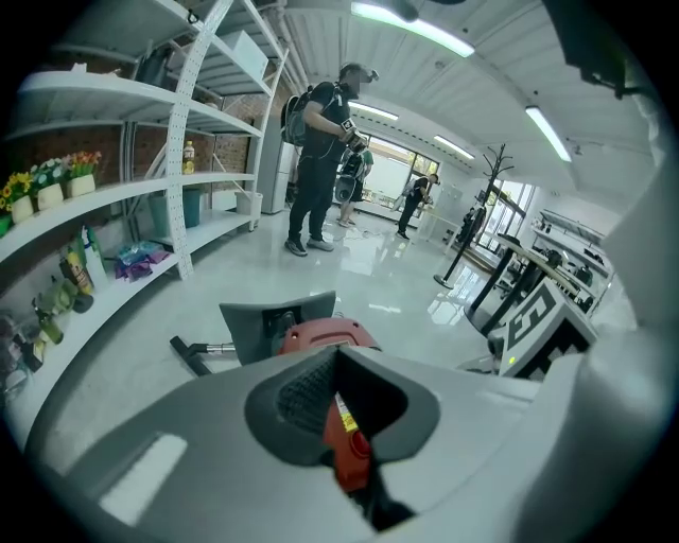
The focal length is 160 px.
(1) How far is point (259, 144) from me, looking through this camera (meters)? A rough figure will do.
Solution: 1.17 metres
(2) nearer the camera? point (209, 333) or point (256, 139)
Solution: Point (209, 333)
(3) How far away from the viewer does point (375, 144) sit (meters)? A rough figure will do.
Solution: 4.05 metres
(4) Could you check which is nearer to the camera, point (312, 280) or point (371, 327)?
Solution: Point (371, 327)
(5) Let me know the depth of point (344, 336). [meters] A rough figure will do.
Solution: 0.27 metres
(6) Compute the norm of the vector from point (256, 139) to point (371, 327). [meters] A rough figure will do.
Solution: 2.72 metres
(7) Straight-line distance, point (312, 280) to point (259, 144) (meters)? A rough figure will do.
Solution: 1.38 metres
